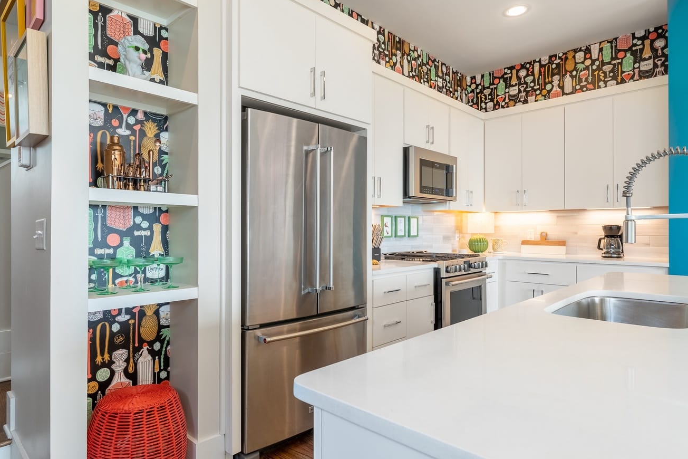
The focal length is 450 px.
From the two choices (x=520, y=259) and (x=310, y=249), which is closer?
(x=310, y=249)

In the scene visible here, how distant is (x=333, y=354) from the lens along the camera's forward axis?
101 inches

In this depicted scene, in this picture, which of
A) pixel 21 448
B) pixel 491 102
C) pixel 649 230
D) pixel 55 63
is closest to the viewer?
pixel 55 63

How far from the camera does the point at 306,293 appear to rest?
2404 mm

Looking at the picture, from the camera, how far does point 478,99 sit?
5043mm

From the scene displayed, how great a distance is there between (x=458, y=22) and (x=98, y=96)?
292cm

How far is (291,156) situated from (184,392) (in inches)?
50.3

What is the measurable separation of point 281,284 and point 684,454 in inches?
74.3

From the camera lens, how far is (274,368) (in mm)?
2268

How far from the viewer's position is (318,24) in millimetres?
2551

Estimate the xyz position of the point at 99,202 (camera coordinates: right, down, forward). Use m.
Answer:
(-1.01, -0.11, 1.85)

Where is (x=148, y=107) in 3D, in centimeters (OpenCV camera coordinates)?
(-96, -60, 220)

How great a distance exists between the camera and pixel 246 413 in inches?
85.1

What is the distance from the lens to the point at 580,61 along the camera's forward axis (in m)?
4.30

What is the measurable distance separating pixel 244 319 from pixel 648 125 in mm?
3603

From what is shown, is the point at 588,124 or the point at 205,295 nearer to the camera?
the point at 205,295

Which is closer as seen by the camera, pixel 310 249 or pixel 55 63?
pixel 55 63

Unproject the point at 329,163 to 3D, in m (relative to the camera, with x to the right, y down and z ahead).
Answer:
(-0.08, -0.37, 2.49)

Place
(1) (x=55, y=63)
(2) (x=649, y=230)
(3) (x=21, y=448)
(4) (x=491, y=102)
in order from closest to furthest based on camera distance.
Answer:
(1) (x=55, y=63), (3) (x=21, y=448), (2) (x=649, y=230), (4) (x=491, y=102)

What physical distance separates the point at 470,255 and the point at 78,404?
3.21 m

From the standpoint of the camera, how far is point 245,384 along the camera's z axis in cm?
216

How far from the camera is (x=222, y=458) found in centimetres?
213

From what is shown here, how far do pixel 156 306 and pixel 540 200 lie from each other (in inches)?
142
